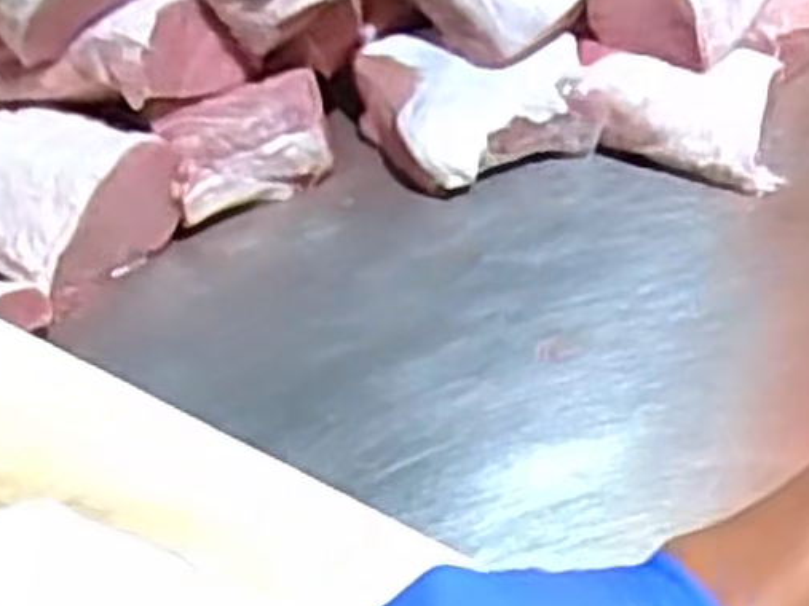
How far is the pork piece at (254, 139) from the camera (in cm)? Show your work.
Endpoints: (153, 135), (318, 81)
True span: about 11.7 cm
Apparent span = sqrt((318 - 153)^2 + (135 - 81)^2) = 174 px
Focal length: about 1260 px
Depth = focal length * true span / apparent span = 1260 * 11.7 / 174 = 84.7 cm
